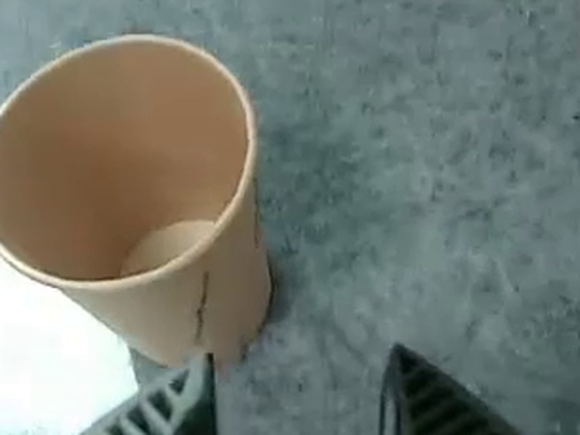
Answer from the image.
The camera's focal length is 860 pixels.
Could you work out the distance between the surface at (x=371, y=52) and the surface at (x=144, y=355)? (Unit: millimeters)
approx. 131 millimeters
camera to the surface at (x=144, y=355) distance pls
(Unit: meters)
approx. 0.265 meters
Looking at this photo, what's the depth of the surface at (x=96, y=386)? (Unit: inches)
approx. 10.6 inches
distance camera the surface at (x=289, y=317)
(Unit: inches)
approx. 10.5 inches
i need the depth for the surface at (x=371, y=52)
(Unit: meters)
approx. 0.305 meters
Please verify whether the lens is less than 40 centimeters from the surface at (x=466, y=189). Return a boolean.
true
